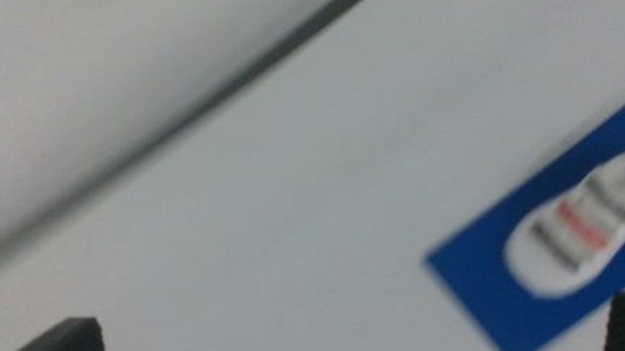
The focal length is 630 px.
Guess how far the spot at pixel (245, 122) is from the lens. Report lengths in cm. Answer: 52.9cm
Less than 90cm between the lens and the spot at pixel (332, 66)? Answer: Yes
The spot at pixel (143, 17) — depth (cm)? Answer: 49.8cm
